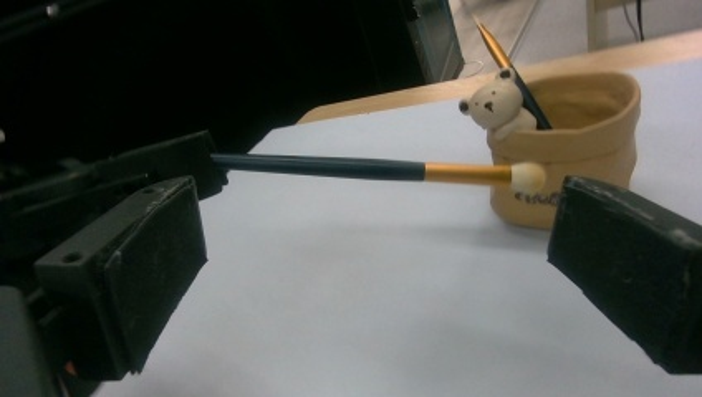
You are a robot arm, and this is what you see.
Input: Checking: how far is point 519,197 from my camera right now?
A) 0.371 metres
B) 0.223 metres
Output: B) 0.223 metres
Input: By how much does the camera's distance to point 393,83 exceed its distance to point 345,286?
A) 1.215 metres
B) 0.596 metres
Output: A) 1.215 metres
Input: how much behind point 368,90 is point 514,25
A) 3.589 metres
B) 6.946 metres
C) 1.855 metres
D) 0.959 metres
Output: D) 0.959 metres
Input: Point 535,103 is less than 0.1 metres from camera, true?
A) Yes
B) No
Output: B) No
